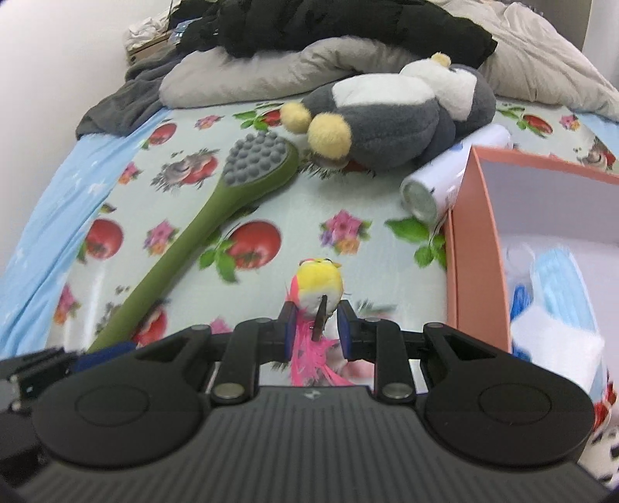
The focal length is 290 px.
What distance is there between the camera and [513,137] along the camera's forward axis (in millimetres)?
381

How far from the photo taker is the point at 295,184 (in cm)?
37.8

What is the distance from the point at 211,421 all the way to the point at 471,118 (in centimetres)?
41.5

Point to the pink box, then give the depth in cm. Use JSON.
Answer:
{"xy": [474, 252], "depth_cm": 20.2}

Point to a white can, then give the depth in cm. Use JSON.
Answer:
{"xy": [437, 182], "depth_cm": 27.9}

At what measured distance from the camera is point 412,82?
1.039 feet

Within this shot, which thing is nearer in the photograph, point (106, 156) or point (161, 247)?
point (161, 247)

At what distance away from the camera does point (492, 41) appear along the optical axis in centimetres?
35.9

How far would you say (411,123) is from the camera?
0.286 meters

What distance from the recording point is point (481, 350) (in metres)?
0.069

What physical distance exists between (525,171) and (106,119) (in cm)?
89.3

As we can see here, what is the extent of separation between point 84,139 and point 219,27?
0.543 meters

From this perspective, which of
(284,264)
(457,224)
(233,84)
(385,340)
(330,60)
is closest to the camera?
(385,340)

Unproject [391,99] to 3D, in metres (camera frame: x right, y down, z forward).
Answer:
(0.087, -0.158, 0.289)

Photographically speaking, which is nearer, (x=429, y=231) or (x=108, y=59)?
(x=429, y=231)

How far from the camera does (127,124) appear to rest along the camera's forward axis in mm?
545

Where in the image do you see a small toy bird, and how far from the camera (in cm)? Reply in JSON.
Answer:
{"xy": [318, 281], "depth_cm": 14.4}

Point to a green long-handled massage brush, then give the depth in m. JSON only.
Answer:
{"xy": [217, 201], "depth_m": 0.343}

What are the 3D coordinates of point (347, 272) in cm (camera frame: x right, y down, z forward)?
(3.5, 3.5, 29.8)

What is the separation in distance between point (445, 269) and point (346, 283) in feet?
0.354

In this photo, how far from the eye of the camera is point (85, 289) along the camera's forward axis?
30.1cm
